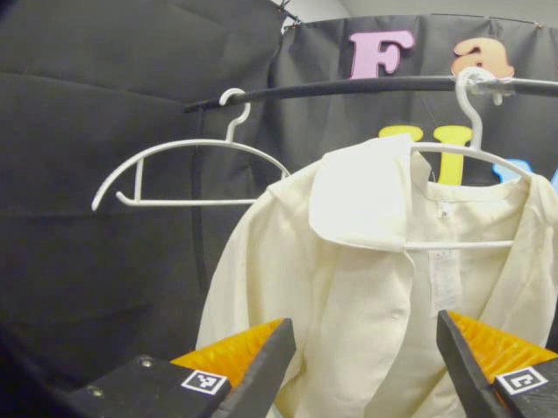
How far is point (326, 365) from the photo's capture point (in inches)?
8.03

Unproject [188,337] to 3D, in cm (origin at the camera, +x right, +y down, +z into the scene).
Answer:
(-38.8, 55.3, 93.5)

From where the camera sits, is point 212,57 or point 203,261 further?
point 212,57

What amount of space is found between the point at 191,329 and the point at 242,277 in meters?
0.939

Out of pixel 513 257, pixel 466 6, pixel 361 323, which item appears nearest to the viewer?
pixel 361 323

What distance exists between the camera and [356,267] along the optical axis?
0.637ft

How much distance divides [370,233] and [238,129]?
3.382 feet

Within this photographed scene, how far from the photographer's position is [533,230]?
21.7 cm

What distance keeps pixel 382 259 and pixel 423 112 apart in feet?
3.008

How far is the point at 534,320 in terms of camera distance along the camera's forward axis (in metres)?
0.211

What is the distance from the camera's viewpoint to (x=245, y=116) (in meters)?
0.460

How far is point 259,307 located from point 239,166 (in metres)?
0.978

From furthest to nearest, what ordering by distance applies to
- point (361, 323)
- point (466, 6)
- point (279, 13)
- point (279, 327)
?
point (466, 6) → point (279, 13) → point (361, 323) → point (279, 327)

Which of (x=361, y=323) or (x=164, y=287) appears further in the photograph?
(x=164, y=287)

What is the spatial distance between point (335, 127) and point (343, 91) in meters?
0.777

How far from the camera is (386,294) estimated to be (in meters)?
0.188

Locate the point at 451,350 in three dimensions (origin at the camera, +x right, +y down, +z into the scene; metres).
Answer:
(0.075, 0.083, 0.101)

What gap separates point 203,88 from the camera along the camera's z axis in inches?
37.51

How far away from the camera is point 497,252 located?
0.256 m

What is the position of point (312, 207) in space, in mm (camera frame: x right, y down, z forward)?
(20, -1, 164)

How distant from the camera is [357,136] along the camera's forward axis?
999 mm

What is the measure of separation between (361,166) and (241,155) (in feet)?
3.294

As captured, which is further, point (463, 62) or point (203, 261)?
point (463, 62)
